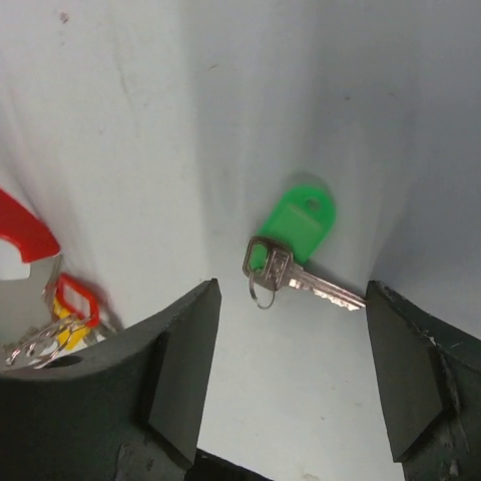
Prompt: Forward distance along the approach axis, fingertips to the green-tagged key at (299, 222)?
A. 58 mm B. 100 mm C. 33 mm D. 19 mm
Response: D. 19 mm

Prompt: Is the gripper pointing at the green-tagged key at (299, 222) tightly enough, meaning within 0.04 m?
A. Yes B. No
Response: A. Yes

